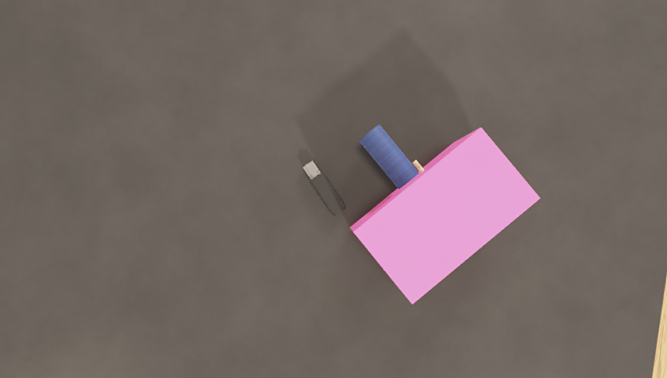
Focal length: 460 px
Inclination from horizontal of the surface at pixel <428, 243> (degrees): 0°
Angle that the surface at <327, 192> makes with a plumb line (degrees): 90°
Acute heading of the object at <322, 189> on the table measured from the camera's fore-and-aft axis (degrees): 34°
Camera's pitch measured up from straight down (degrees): 3°
